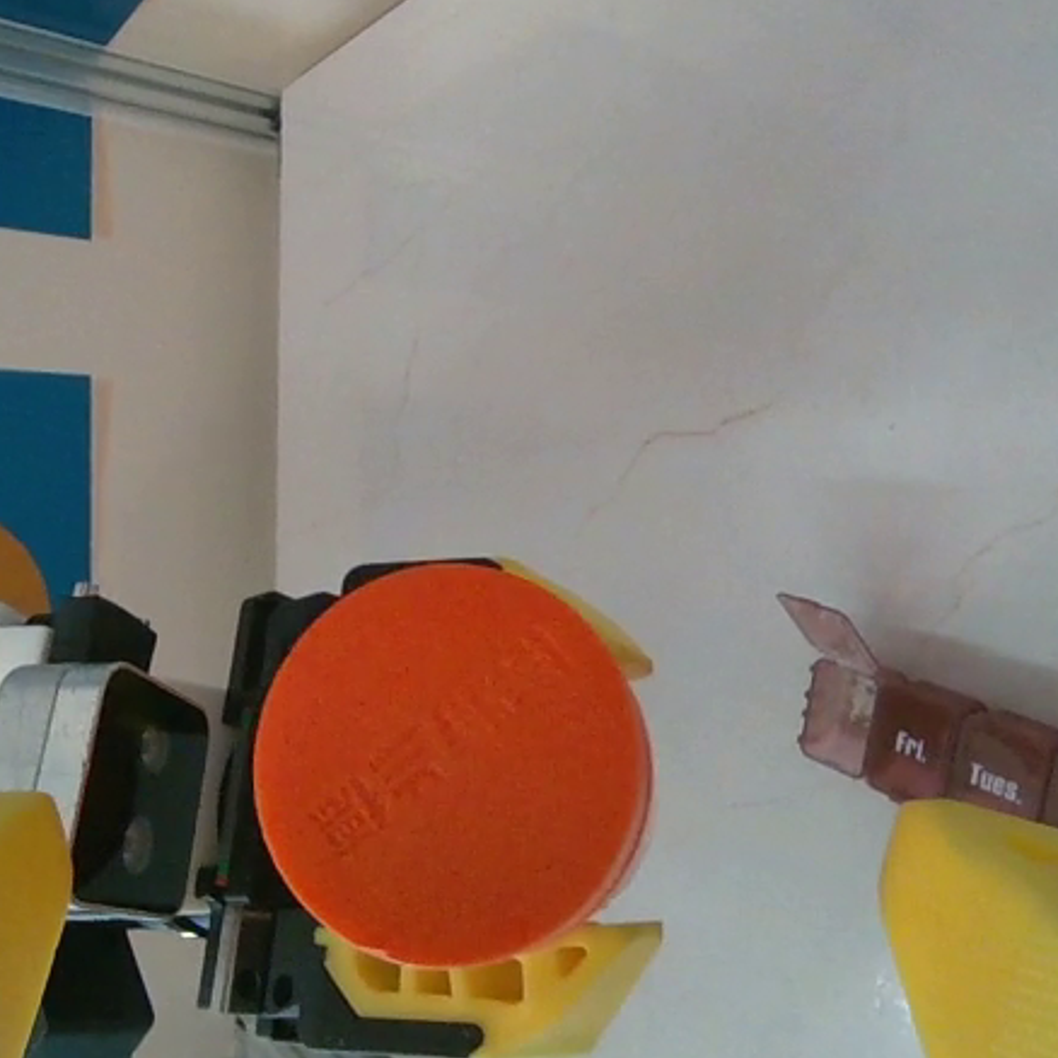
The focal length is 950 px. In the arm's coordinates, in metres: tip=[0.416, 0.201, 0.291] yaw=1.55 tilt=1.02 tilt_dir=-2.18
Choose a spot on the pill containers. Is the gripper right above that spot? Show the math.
Pill containers: at (986, 757)
Where the gripper would land: (630, 804)
Gap right in the image ≈ -0.068 m, ignoring height (the point only appears right of the landing spot because of the viewpoint)
Gap up in the image ≈ -0.040 m, ignoring height (the point only appears above the landing spot because of the viewpoint)
Image right, in the arm's axes = (cos(yaw), sin(yaw)) = (cos(1.55), sin(1.55)) = (0.021, 1.000)
Image up, in the arm's axes = (-sin(yaw), cos(yaw)) = (-1.000, 0.021)
Move = gap right × image right + gap up × image up = -0.068 × (0.021, 1.000) + (-0.040) × (-1.000, 0.021) = (0.039, -0.069) m
New position = tip + move = (0.416, 0.201) + (0.039, -0.069) = (0.455, 0.132) m
Distance to move = √(0.039² + (-0.069)²) = 0.079 m
Lined up (within 0.02 m)? 0.079 ≥ 0.02, so no
